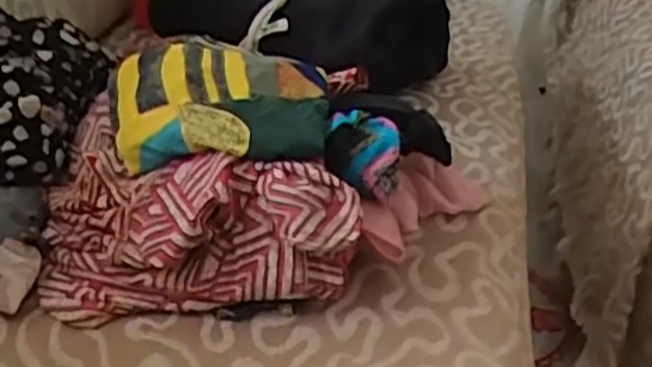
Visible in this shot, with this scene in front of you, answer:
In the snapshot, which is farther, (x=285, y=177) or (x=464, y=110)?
(x=464, y=110)

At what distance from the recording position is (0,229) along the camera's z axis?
0.539 meters

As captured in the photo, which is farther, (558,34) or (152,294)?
(558,34)

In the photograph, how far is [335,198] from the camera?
52.3 cm

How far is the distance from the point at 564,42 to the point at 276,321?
0.798m

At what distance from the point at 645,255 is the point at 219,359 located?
0.545 metres

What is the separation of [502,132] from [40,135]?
43.4 cm

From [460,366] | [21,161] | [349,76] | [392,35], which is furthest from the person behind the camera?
[392,35]

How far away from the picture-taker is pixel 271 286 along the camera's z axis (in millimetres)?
526

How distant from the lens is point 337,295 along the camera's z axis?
0.538 meters

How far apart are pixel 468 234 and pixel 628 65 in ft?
1.580

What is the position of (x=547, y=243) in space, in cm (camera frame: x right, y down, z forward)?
(33.1, 9.2, 120.6)

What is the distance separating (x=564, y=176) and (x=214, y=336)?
0.745m

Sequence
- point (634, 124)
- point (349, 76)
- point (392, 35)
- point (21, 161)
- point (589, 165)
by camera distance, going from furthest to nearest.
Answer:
point (589, 165) > point (634, 124) > point (392, 35) > point (349, 76) > point (21, 161)

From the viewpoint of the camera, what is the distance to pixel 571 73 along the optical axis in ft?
3.796

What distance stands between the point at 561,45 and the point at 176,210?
824 mm

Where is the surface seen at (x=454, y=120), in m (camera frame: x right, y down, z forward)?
(0.124, -0.061, 0.780)

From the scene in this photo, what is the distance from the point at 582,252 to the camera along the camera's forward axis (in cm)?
99.4

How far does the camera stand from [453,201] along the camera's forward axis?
25.37 inches

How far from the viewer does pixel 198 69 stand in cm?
57.0

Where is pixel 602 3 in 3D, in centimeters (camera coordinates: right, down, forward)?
(37.2, -24.2, 110.5)

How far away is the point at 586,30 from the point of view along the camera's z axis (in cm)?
112.5

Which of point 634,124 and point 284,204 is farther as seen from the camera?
point 634,124
